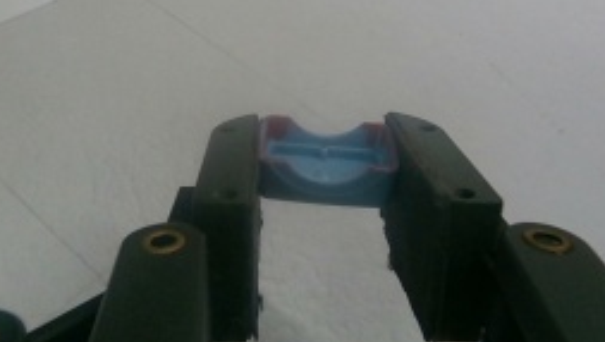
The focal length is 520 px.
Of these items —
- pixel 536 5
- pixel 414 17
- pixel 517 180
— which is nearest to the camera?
pixel 517 180

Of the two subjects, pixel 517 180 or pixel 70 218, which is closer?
pixel 70 218

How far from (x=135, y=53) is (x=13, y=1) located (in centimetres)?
5.3

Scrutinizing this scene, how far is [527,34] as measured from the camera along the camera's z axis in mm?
253

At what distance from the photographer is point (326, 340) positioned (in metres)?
0.139

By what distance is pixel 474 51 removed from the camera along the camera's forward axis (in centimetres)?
23.5

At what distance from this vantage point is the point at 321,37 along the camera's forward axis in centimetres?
21.6

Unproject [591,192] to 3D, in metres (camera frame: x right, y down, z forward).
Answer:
(0.105, 0.007, 0.195)

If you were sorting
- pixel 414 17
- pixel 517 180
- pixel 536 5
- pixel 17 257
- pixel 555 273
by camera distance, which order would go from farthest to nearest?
pixel 536 5 > pixel 414 17 > pixel 517 180 > pixel 17 257 > pixel 555 273

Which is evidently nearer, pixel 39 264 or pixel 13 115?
pixel 39 264

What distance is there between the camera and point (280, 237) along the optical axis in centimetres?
15.4

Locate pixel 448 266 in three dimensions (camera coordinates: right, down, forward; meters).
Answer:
(0.020, 0.013, 0.072)

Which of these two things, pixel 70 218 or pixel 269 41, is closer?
pixel 70 218

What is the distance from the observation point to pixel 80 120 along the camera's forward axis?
0.532 ft

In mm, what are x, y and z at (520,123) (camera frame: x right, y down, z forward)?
(86, -19, 210)

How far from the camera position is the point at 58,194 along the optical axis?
145mm

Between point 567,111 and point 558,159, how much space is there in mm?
32

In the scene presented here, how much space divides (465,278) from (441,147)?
0.022 metres

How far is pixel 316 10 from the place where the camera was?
227 mm

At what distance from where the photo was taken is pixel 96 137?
0.524ft

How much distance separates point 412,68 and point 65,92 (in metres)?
0.135
